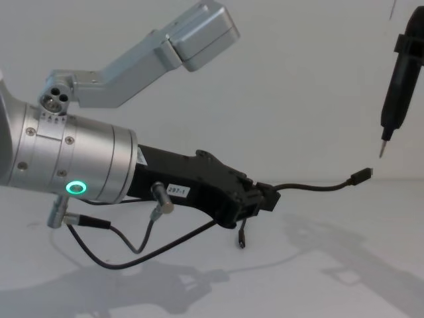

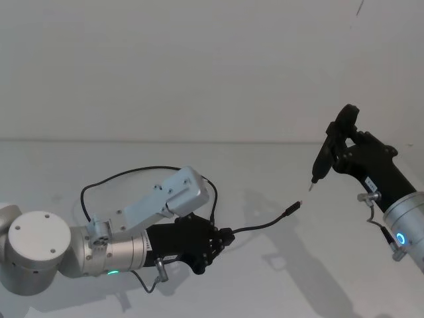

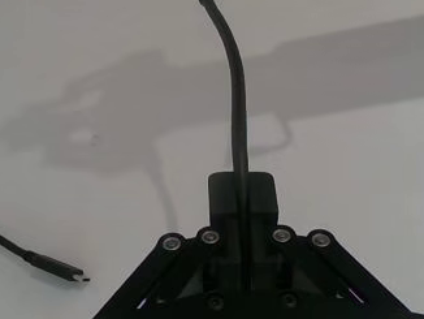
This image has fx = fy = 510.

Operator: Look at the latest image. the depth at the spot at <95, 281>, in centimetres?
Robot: 27.6 cm
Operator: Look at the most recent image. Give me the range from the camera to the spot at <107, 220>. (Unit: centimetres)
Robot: 29.8 cm
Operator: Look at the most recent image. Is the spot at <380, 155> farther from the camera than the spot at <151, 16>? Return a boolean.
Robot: false
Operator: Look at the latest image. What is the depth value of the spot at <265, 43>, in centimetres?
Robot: 37.9 cm
